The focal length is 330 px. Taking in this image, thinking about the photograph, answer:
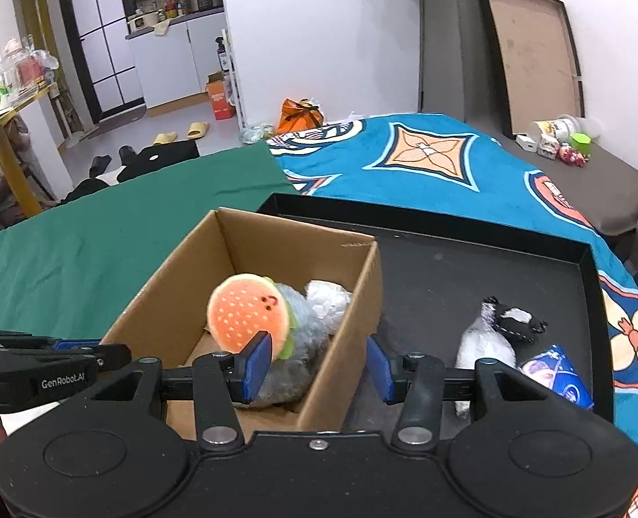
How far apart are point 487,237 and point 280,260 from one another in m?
0.235

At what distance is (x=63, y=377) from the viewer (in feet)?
0.376

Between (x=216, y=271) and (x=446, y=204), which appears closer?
(x=216, y=271)

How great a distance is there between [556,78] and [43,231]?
4.258 ft

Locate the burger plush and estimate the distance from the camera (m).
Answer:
(246, 317), 0.174 m

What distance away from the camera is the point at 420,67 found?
1.458 meters

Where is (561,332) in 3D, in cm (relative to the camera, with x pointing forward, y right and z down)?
(26.3, 24.4, 7.3)

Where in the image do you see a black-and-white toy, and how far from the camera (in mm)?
(513, 322), 256 mm

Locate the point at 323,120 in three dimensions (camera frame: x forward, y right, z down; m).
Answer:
(1.377, 0.020, -0.613)

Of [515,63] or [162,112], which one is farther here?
[162,112]

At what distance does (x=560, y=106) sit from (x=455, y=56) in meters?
0.703

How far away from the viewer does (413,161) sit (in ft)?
1.698

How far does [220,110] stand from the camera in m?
1.923

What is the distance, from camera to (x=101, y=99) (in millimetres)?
2428

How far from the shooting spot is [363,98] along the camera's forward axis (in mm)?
1512

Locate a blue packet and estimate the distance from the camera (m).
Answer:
(558, 375), 0.216 m

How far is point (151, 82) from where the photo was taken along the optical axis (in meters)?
2.155

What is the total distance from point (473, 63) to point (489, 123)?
15.2 cm

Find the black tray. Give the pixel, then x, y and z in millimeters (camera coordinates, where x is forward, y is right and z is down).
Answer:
[509,250], at (344, 223, -10)

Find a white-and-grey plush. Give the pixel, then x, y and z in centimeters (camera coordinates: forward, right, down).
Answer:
[482,348], at (22.8, 12.6, 6.9)

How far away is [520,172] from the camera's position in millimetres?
461

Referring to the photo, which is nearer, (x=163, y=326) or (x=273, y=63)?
(x=163, y=326)
